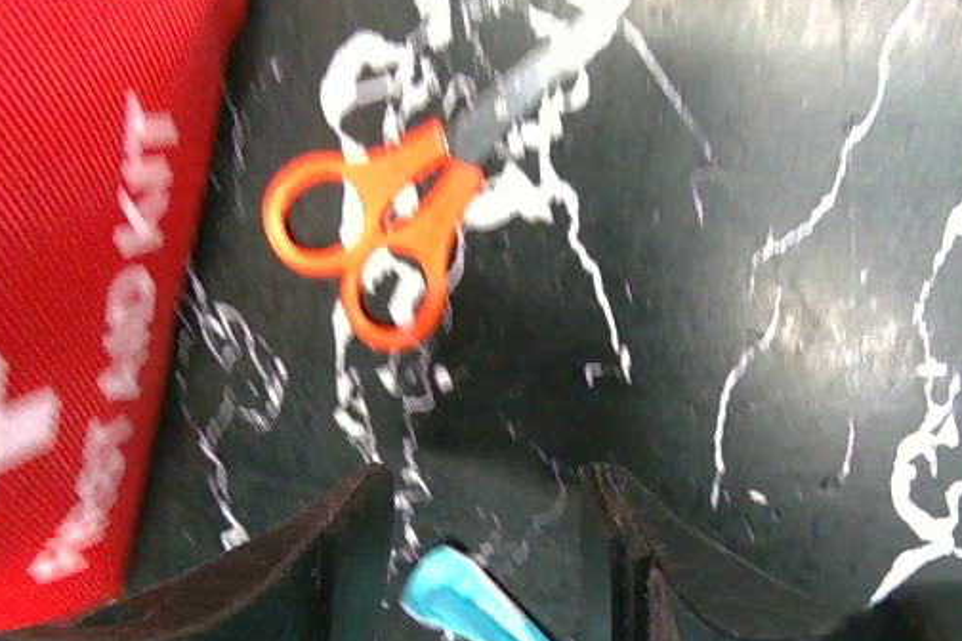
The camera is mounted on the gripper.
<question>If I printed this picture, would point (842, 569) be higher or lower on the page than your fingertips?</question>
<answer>lower</answer>
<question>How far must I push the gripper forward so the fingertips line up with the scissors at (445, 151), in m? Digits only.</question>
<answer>0.057</answer>
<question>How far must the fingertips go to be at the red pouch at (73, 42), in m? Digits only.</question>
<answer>0.100</answer>
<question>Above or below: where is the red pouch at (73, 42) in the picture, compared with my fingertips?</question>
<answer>above</answer>
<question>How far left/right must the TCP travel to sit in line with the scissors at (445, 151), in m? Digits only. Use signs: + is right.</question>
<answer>-0.008</answer>
